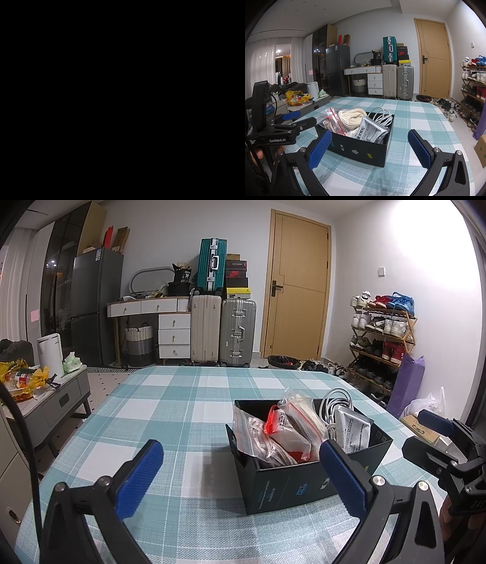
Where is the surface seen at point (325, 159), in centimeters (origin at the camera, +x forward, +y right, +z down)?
(18.2, -11.0, 13.8)

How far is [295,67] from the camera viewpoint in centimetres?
241.5

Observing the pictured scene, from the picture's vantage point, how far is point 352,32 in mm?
2135

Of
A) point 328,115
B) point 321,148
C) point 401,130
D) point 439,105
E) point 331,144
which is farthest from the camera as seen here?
point 439,105

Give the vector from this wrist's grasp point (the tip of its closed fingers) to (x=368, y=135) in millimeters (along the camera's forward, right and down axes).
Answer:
(60, -4, 29)

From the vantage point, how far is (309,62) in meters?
2.507

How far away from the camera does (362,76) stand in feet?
7.857

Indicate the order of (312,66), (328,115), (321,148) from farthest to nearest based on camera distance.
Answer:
(312,66), (328,115), (321,148)

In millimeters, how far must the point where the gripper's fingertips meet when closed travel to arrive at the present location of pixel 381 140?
68

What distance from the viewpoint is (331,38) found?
2149 mm

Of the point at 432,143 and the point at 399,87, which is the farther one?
the point at 399,87

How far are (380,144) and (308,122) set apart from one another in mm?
138

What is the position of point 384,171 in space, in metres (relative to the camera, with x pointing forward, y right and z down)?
(0.155, 0.030, 0.142)

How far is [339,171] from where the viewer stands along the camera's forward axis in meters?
0.153

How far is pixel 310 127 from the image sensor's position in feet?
0.485

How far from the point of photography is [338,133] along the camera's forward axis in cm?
19.9

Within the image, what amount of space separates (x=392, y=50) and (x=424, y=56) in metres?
0.877

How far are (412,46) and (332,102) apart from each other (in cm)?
226.0

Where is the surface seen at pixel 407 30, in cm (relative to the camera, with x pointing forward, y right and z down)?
(163.9, 94.5, -188.5)

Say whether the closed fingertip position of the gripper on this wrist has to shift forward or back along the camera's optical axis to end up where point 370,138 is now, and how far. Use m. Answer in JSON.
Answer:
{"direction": "forward", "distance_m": 0.052}

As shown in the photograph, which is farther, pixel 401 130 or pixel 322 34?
pixel 322 34

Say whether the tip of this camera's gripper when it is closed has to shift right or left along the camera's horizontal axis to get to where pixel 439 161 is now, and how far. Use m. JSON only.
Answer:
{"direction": "right", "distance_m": 0.047}

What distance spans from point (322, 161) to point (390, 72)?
1.882m

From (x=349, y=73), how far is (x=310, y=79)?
5.790 feet

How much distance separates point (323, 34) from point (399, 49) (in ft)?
7.785

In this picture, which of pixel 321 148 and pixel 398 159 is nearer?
pixel 321 148

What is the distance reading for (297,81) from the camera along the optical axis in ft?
8.605
